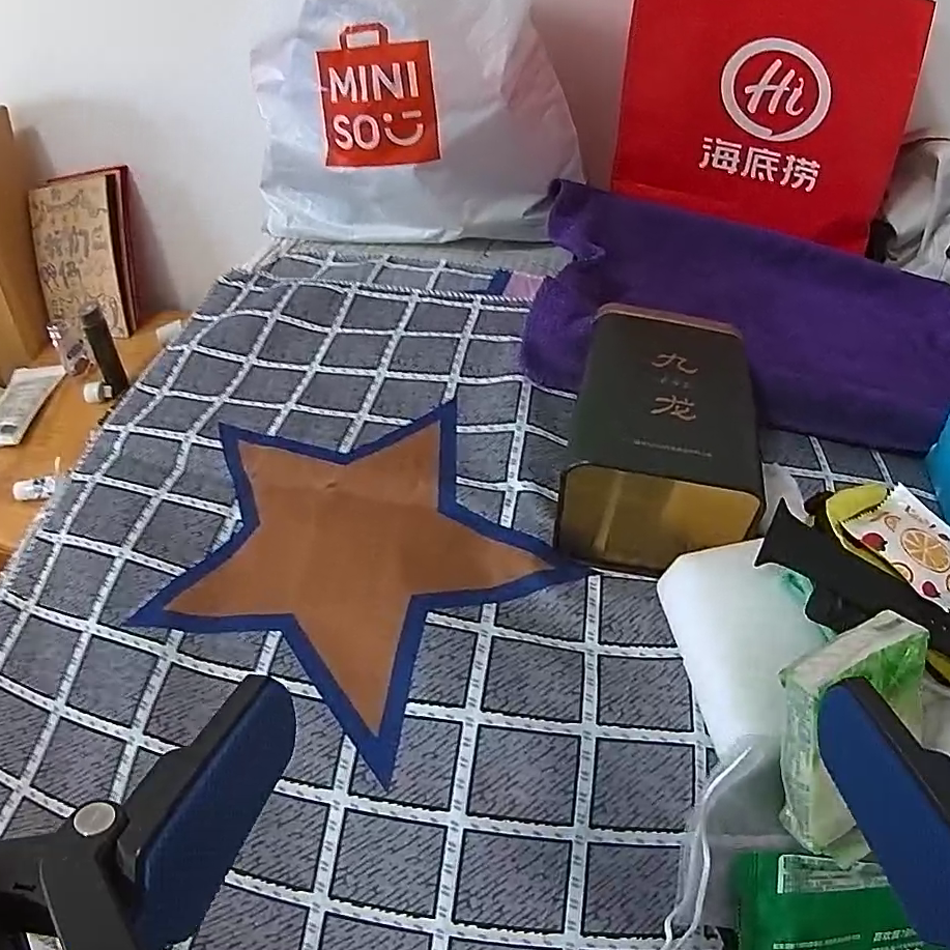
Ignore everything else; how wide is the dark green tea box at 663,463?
76 mm
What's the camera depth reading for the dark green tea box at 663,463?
238 mm
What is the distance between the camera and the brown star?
266 mm
